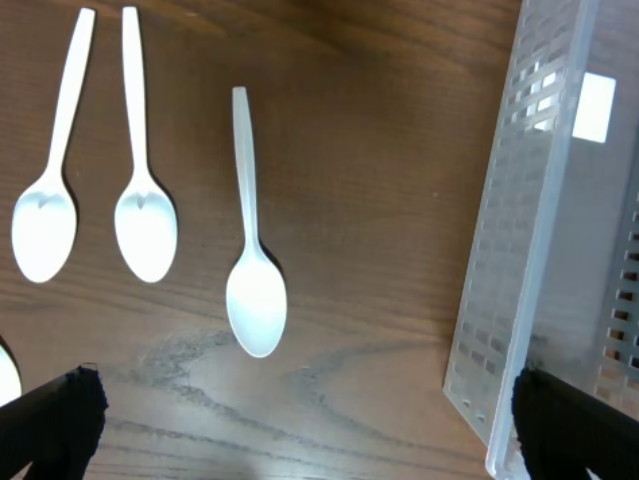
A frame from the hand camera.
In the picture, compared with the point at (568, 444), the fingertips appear higher.
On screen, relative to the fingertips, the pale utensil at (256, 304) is higher.
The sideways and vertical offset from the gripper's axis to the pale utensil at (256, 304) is 3 cm left and 9 cm down.
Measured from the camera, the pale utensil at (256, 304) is 28 cm away.
